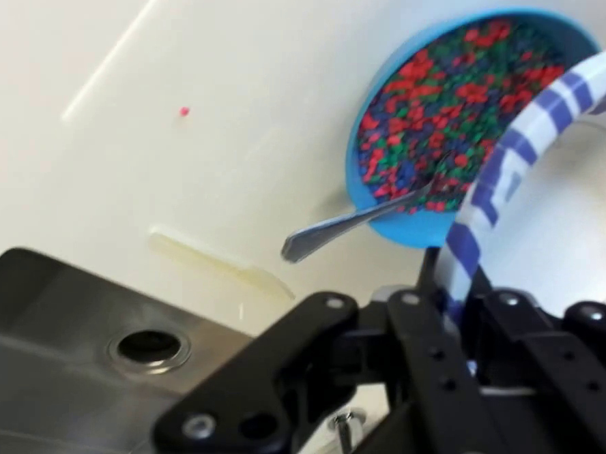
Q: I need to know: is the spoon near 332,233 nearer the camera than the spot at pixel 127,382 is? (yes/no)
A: yes
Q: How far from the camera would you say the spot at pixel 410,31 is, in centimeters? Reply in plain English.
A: In camera coordinates, the spot at pixel 410,31 has a depth of 32.4 centimeters.
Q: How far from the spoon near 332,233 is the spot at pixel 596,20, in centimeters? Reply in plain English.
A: The Euclidean distance from the spot at pixel 596,20 to the spoon near 332,233 measures 24.0 centimeters.
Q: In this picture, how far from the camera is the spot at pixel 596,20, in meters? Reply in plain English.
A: From where the picture was taken, the spot at pixel 596,20 is about 0.337 meters away.
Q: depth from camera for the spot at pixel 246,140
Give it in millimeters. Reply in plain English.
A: The spot at pixel 246,140 appears at a camera distance of 361 millimeters.
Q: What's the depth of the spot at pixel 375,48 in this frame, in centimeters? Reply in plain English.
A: The distance between the lens and the spot at pixel 375,48 is 32.8 centimeters.
